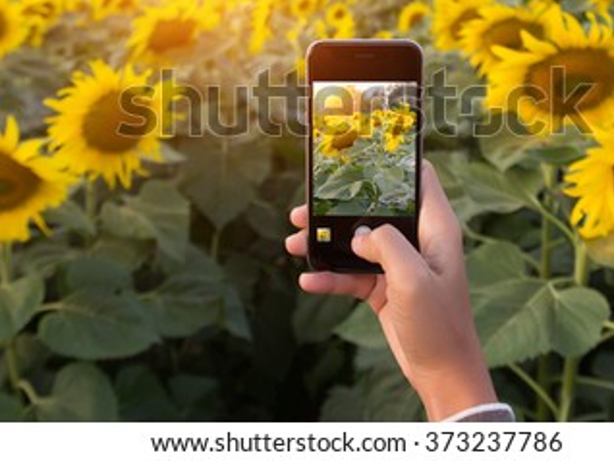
Estimate the real-world distance between the smartphone at <362, 145> and pixel <576, 120>.
22.3cm
Pixel <522, 180> and the smartphone at <362, 145>: which one is nearer to the camera?
the smartphone at <362, 145>
How far is pixel <151, 93> from me, looking through this camera?
107.4cm
